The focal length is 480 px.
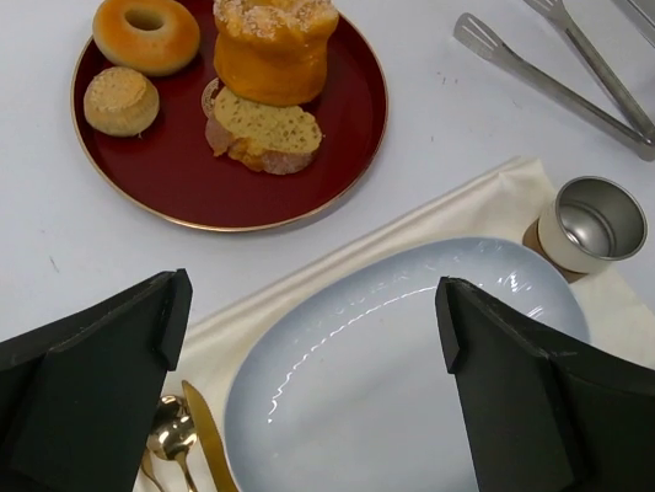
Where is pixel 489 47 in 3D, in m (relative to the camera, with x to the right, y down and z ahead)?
(0.192, -0.235, 0.562)

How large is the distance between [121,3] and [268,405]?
0.390m

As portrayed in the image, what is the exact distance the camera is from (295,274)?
1.405ft

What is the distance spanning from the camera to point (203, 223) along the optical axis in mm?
431

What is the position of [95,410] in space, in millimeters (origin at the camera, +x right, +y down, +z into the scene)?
(-48, 34, 99)

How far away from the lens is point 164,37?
0.454m

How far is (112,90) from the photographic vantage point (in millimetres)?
424

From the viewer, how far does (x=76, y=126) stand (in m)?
0.426

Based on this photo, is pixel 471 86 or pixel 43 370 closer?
pixel 43 370

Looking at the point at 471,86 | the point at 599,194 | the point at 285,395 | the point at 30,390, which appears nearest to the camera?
the point at 30,390

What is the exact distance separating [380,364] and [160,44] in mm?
357

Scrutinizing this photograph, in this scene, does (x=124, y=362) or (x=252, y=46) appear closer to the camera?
(x=124, y=362)

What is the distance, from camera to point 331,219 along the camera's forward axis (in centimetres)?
45.5

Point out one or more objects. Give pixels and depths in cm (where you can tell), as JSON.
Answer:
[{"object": "ring donut", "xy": [146, 33]}, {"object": "bread", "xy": [266, 132], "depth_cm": 44.9}, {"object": "tall orange pastry", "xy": [274, 37], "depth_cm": 39.6}, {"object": "small round bun", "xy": [122, 101], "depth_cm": 42.2}, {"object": "round red plate", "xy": [171, 174], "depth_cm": 44.5}]

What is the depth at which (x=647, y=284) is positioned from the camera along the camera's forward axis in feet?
1.564

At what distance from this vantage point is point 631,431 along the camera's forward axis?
0.057m

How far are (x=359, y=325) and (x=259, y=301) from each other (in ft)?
0.285

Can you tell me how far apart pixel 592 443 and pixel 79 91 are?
1.620 ft
